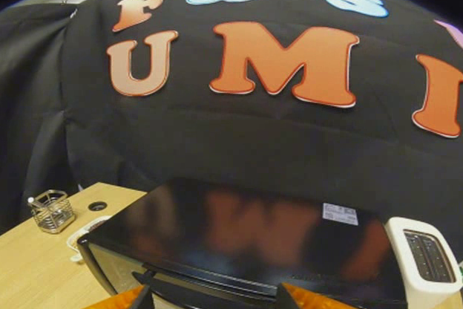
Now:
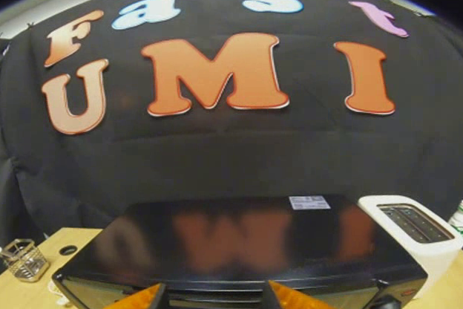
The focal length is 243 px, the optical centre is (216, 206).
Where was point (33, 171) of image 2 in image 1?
[83, 125]
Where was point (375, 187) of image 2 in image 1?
[410, 209]
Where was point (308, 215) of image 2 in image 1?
[334, 226]
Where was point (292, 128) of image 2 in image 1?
[351, 129]
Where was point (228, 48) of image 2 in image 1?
[304, 39]
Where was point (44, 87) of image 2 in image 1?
[110, 49]
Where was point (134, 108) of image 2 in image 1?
[197, 81]
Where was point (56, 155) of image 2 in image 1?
[109, 113]
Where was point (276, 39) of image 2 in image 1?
[356, 39]
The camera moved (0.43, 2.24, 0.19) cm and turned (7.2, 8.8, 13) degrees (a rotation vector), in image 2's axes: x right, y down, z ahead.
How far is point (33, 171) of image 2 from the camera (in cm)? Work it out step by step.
In image 1: (83, 125)
Lens distortion: too large to triangulate
Depth ~ 72.7 cm
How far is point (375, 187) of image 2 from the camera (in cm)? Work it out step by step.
In image 1: (410, 209)
Lens distortion: too large to triangulate
Depth ~ 51.3 cm
